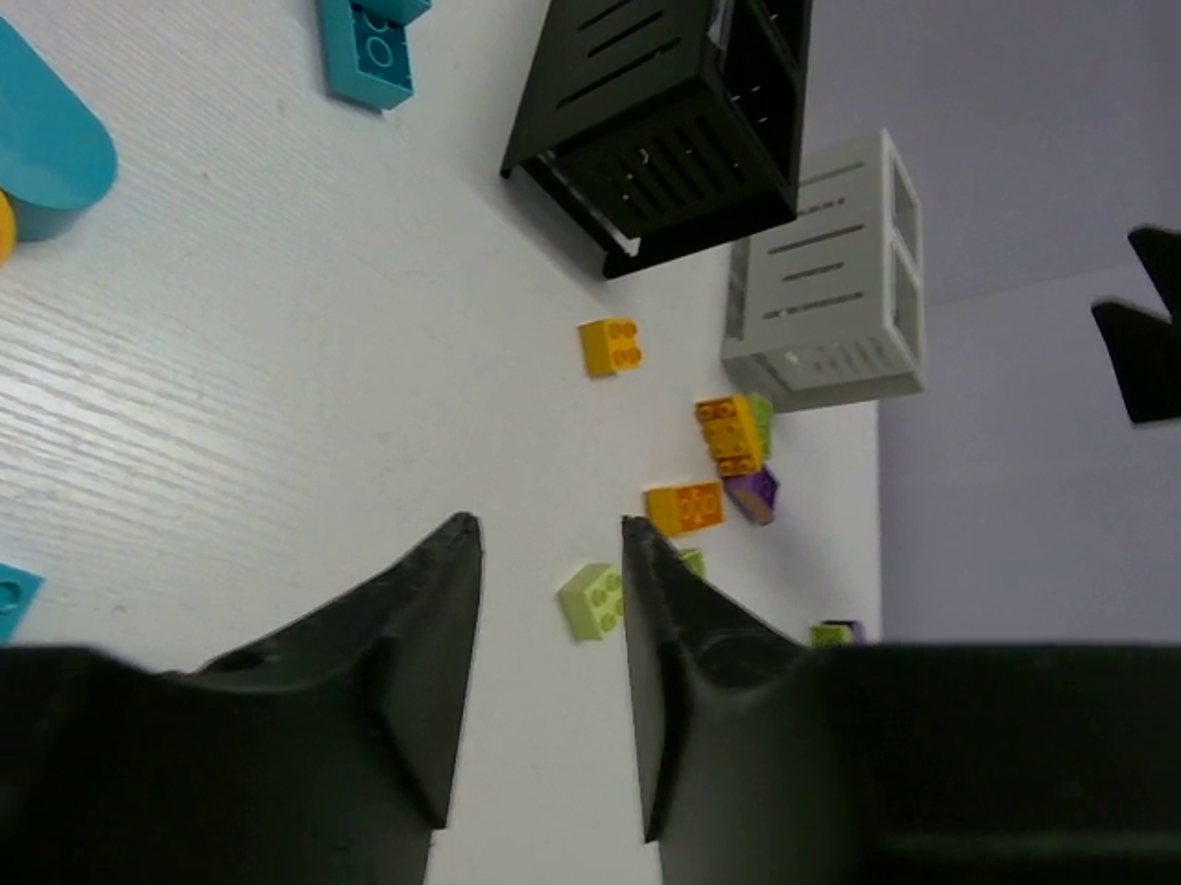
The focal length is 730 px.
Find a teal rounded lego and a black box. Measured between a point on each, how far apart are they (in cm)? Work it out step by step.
Teal rounded lego: at (59, 161), depth ≈ 21.0 cm
Black box: at (657, 128), depth ≈ 36.5 cm
Gap across the image ≈ 20.8 cm
Depth gap = 36.5 − 21.0 = 15.5 cm
Straight-line distance = √(gap across the image² + depth gap²) = √(20.8² + 15.5²) = 25.9 cm
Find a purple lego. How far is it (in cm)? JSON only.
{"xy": [751, 493], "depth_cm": 56.5}
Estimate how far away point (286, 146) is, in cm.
30.4
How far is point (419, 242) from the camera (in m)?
0.355
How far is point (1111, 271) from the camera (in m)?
0.849
